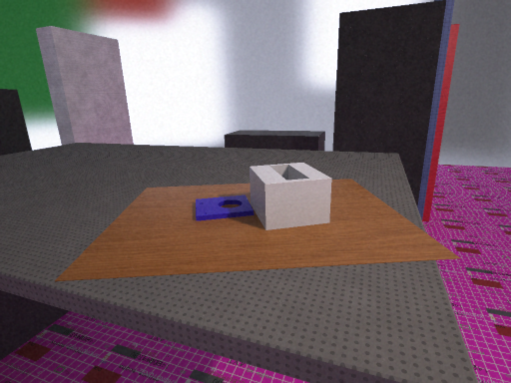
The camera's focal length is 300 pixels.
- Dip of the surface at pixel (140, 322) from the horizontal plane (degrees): 90
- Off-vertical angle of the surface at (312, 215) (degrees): 0
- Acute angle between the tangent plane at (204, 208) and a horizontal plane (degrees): 0
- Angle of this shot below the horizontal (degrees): 18
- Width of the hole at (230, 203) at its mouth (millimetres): 44
